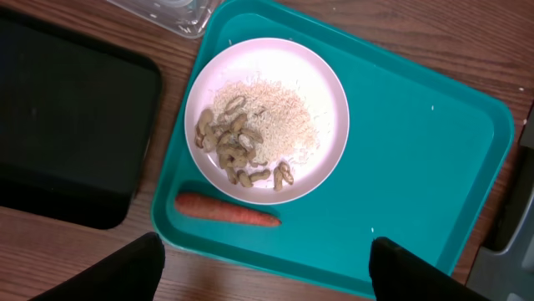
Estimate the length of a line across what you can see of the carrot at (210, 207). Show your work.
Actual size ≈ 11.8 cm
Edges: (175, 202), (275, 217)
Size in pixels = √((275 − 175)² + (217 − 202)²) = 101 px
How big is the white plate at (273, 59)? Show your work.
Actual size ≈ 18.7 cm
Edges: (267, 38), (267, 204)
Size in pixels = 204 − 38 = 166 px
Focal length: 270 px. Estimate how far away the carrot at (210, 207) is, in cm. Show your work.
Distance = focal length × actual size / size in pixels = 270 × 11.8 / 101 = 31.5 cm
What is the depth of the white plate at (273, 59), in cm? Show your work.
Distance = focal length × actual size / size in pixels = 270 × 18.7 / 166 = 30.4 cm
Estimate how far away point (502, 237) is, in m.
0.375
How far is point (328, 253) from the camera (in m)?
0.362
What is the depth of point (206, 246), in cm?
33.3
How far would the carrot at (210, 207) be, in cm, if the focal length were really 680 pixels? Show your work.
Distance = focal length × actual size / size in pixels = 680 × 11.8 / 101 = 79.4 cm
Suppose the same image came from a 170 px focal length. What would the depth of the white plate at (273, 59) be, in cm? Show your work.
Distance = focal length × actual size / size in pixels = 170 × 18.7 / 166 = 19.2 cm
